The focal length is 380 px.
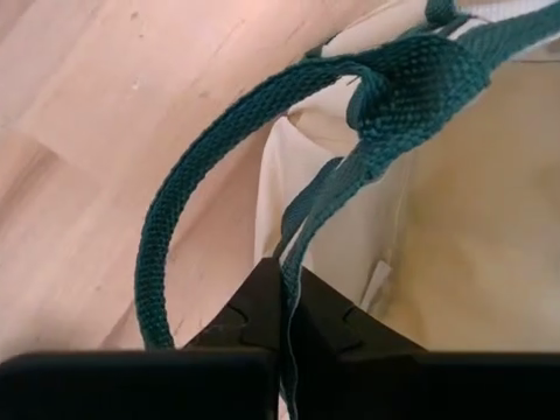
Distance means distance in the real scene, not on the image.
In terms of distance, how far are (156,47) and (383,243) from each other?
0.162 meters

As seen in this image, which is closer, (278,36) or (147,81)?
(147,81)

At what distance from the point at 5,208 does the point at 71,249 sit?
0.034 meters

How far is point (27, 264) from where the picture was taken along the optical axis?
0.168 m

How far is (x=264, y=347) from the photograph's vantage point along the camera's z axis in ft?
0.197

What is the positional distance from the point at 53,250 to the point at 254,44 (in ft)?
0.465

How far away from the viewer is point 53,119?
0.158 metres

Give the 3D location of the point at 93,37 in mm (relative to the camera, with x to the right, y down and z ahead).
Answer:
(-81, -75, 158)

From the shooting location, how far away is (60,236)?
171 millimetres

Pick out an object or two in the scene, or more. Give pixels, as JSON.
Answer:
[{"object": "loop handle", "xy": [155, 252]}, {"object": "dark green strap", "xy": [303, 238]}]

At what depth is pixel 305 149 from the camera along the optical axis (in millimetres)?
196

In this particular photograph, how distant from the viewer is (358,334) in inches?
2.54

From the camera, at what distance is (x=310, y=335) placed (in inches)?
2.71

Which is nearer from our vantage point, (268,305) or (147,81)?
(268,305)

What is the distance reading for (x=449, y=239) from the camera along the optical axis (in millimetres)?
213

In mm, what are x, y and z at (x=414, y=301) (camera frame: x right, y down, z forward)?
(77, 53, 224)

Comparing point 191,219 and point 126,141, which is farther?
point 191,219

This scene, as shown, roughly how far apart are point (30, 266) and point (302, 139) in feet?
0.483
